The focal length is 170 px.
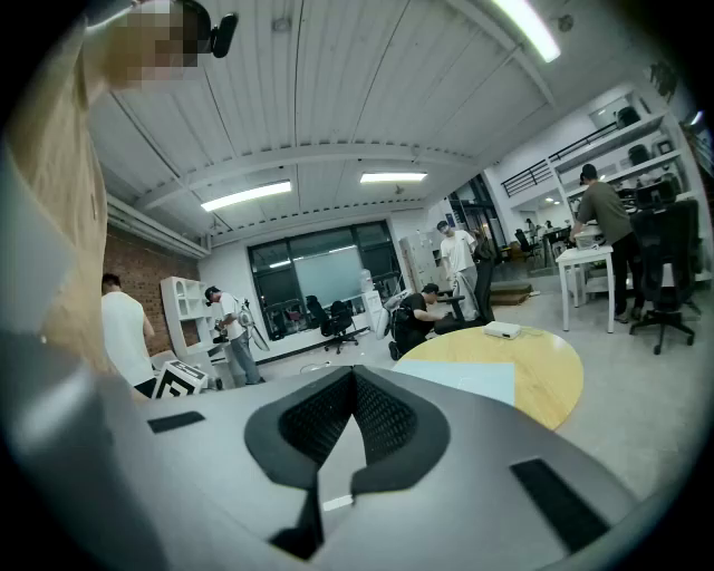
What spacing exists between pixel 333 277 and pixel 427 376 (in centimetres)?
381.6

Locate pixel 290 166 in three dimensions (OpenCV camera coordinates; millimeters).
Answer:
(-925, -1681, 2067)

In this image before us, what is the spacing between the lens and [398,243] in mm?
4222

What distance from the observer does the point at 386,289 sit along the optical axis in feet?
14.490

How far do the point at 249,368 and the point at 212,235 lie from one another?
3.109 meters

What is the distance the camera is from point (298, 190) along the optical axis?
8.847 feet

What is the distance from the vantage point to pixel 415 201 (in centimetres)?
444.1

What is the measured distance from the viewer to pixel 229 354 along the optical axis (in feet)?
6.987

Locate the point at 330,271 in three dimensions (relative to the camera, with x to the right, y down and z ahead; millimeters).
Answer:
(-595, -289, 4123)

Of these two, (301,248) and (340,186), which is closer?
(340,186)

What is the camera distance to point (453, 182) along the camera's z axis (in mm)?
3323

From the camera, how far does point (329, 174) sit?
99.21 inches

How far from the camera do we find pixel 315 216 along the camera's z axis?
12.385 feet

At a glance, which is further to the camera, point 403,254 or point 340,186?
point 403,254

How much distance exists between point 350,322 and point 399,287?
1.870 metres

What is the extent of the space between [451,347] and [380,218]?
428.4 centimetres

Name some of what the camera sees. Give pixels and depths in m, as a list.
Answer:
- folder (468,380): 0.321 m

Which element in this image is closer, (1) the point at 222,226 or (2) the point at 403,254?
(1) the point at 222,226
